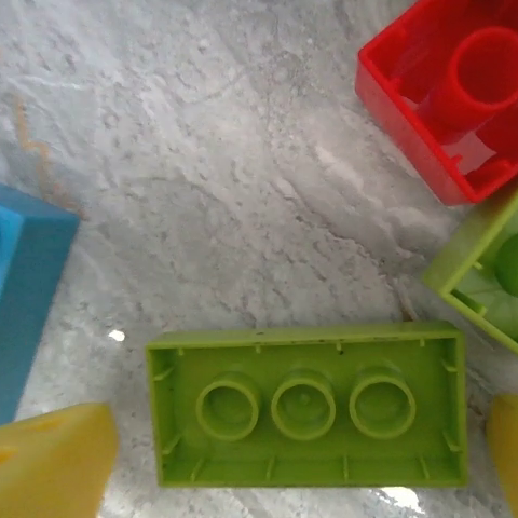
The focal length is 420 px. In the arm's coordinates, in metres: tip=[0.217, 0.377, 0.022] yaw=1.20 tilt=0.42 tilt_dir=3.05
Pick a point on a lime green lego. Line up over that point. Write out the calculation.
Lime green lego: pixel (305, 405)
Where the gripper would land: (300, 419)
Error right in the picture ≈ 0.001 m
Error up in the picture ≈ 0.005 m
Picture right, in the arm's axes = (cos(yaw), sin(yaw)) = (cos(1.20), sin(1.20)) = (0.362, 0.932)
Picture up, in the arm's axes = (-sin(yaw), cos(yaw)) = (-0.932, 0.362)
Move = error right × picture right + error up × picture up = 0.001 × (0.362, 0.932) + 0.005 × (-0.932, 0.362) = (-0.004, 0.003) m
Target = tip + move = (0.217, 0.377) + (-0.004, 0.003) = (0.213, 0.380) m
Distance to move = √((-0.004)² + 0.003²) = 0.005 m
Lined up before the move (within 0.02 m)? 0.005 < 0.02, so yes
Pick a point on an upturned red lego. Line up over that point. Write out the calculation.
Upturned red lego: pixel (494, 92)
Where the gripper would land: (300, 419)
Error right in the picture ≈ 0.036 m
Error up in the picture ≈ 0.064 m
Picture right, in the arm's axes = (cos(yaw), sin(yaw)) = (cos(1.20), sin(1.20)) = (0.362, 0.932)
Picture up, in the arm's axes = (-sin(yaw), cos(yaw)) = (-0.932, 0.362)
Move = error right × picture right + error up × picture up = 0.036 × (0.362, 0.932) + 0.064 × (-0.932, 0.362) = (-0.047, 0.057) m
Target = tip + move = (0.217, 0.377) + (-0.047, 0.057) = (0.170, 0.434) m
Distance to move = √((-0.047)² + 0.057²) = 0.074 m
Lined up before the move (within 0.02 m)? 0.074 ≥ 0.02, so no
